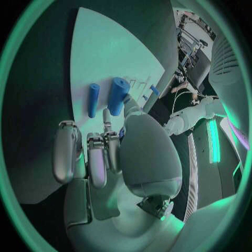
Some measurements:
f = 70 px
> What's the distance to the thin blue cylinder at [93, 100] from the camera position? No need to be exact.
0.10m
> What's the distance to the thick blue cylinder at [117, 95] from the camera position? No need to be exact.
0.12m
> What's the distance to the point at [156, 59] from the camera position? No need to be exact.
0.17m
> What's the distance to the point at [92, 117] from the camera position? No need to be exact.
0.12m
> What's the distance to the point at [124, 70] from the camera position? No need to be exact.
0.12m
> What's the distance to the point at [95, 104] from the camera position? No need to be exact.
0.11m
